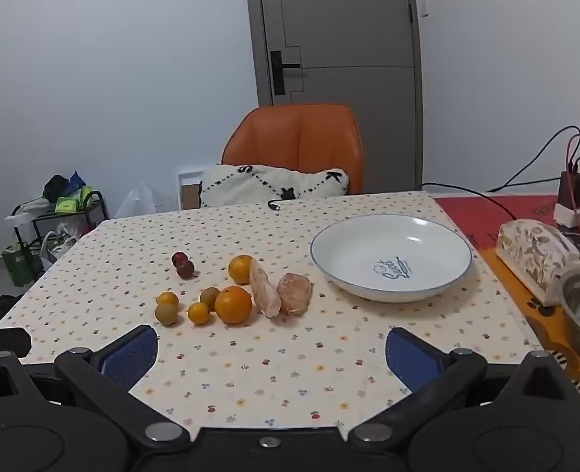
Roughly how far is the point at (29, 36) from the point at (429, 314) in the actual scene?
2491 mm

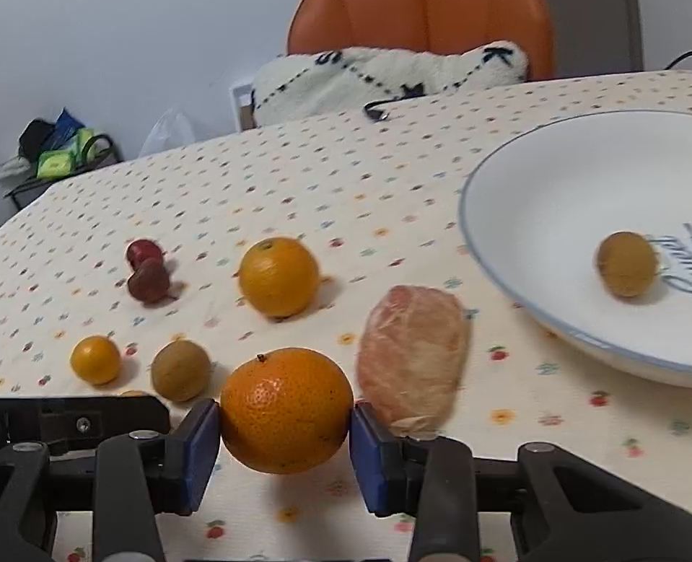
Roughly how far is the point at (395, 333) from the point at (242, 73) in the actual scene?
1705 mm

